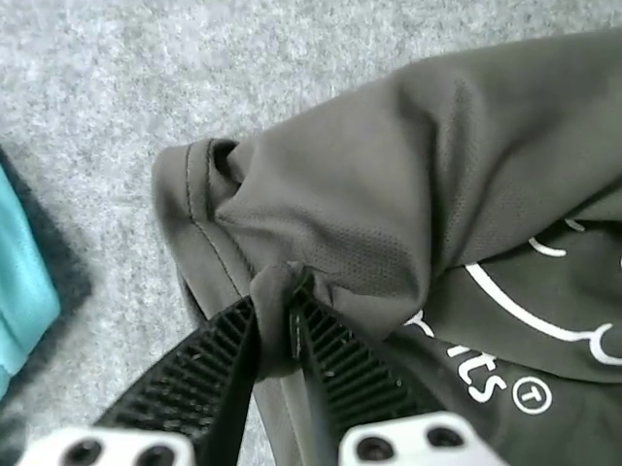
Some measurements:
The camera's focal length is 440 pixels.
**Question:** Is the spot at x=607, y=63 nearer than 300 mm to the camera or not?
**Answer:** yes

**Question:** How far back from the lens is the spot at x=433, y=257 (millimetres)? Just the number.
**Answer:** 142

**Question:** what is distance between the spot at x=80, y=190 and the spot at x=62, y=148
Measure in millimetres. Just the number.
**Answer:** 18

**Question:** How far away does the spot at x=39, y=303 sit from the point where this was shot (millimetres)? Just the number.
**Answer:** 149

**Question:** distance from the spot at x=39, y=303 to the spot at x=504, y=185 (millimetres)? Just the number.
**Answer:** 157

**Question:** Who's farther from the camera here, the spot at x=504, y=185 or the spot at x=135, y=45?
**Answer:** spot at x=135, y=45

